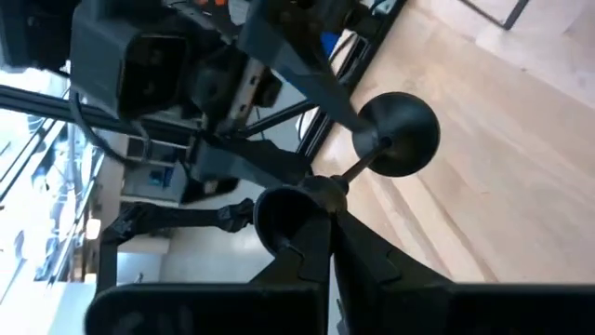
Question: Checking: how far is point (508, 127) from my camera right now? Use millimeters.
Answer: That's 363 millimeters.

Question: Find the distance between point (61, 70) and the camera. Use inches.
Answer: 7.1 inches, roughly.

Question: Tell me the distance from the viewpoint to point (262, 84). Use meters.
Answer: Close to 0.196 meters.

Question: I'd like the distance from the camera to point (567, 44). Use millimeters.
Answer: Approximately 322 millimeters.

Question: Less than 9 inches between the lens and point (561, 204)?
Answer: no

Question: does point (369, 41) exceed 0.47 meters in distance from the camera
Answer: yes

